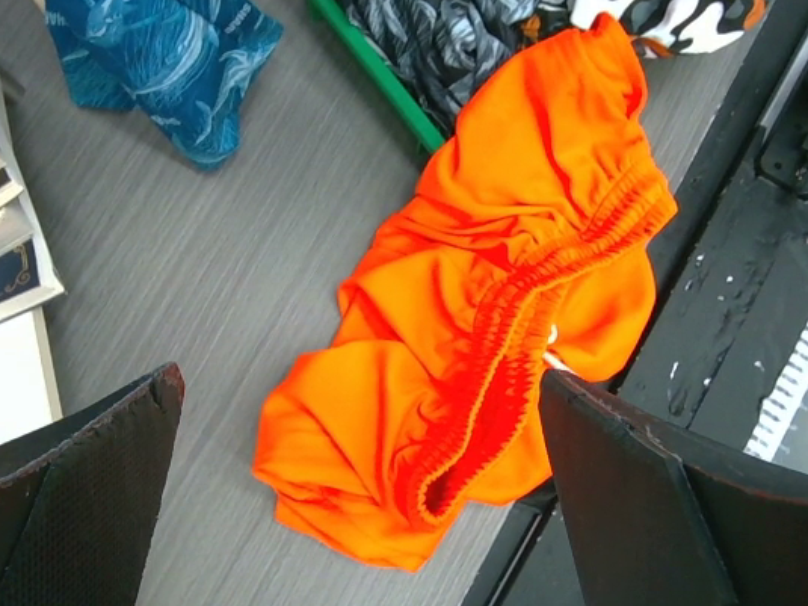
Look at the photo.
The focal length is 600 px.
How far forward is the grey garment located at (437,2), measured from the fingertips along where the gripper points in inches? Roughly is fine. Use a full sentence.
The forward distance from the fingertips along the tool axis to the grey garment located at (437,2) is 14 in.
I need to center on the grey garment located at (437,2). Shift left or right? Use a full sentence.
With respect to the fingers, the grey garment located at (437,2) is located on the right.
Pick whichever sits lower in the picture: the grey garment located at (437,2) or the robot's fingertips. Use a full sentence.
In the picture, the robot's fingertips appear lower than the grey garment located at (437,2).
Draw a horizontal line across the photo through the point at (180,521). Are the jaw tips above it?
Yes.
